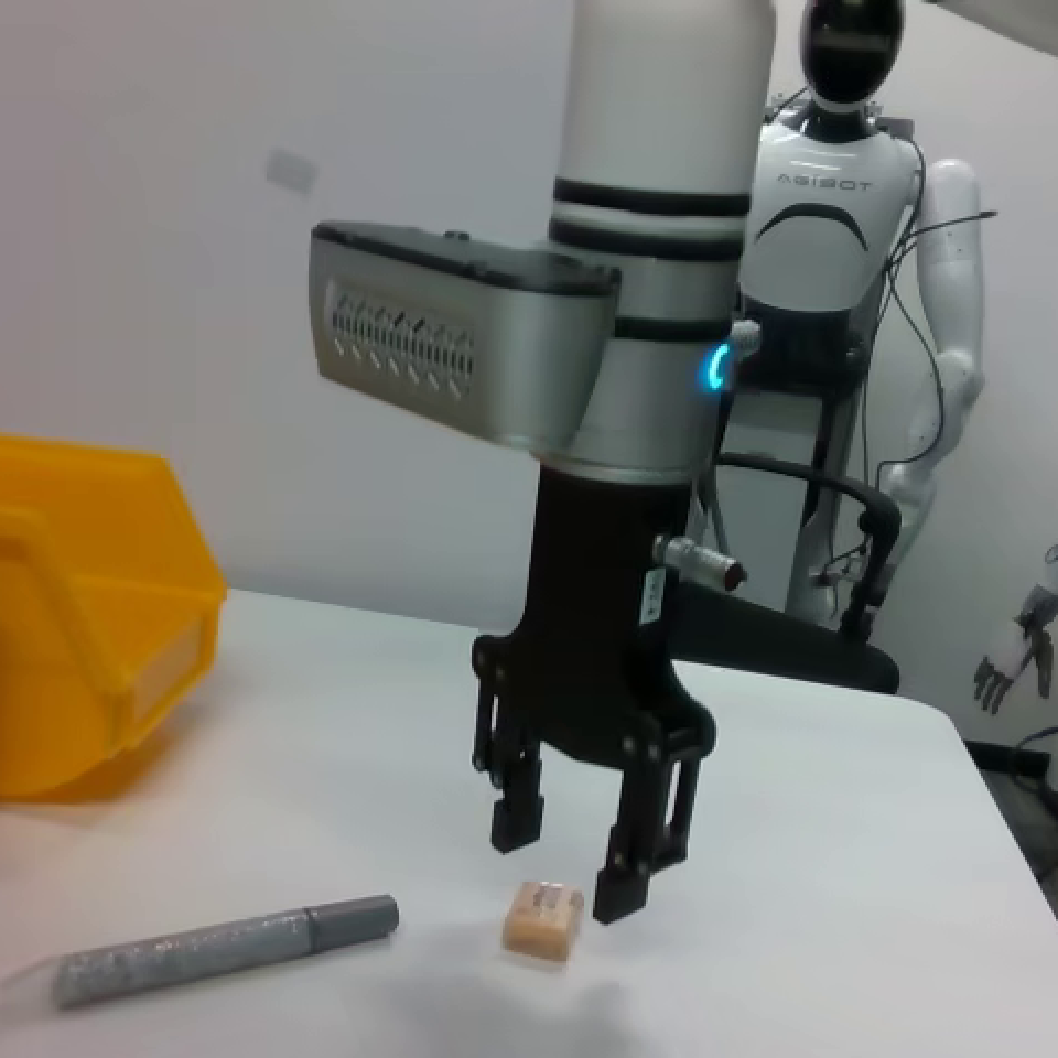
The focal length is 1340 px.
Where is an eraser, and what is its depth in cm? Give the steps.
Pixel: (541, 918)
Endpoints: (509, 910), (579, 929)
Span in the image = sqrt((579 - 509)**2 + (929 - 910)**2) = 73 px
Real span ~ 2.5 cm
Depth = focal length * real span / span in the image = 1340 * 2.5 / 73 = 45.9 cm
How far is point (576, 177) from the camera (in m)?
0.339
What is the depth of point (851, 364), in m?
2.350
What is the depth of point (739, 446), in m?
2.532
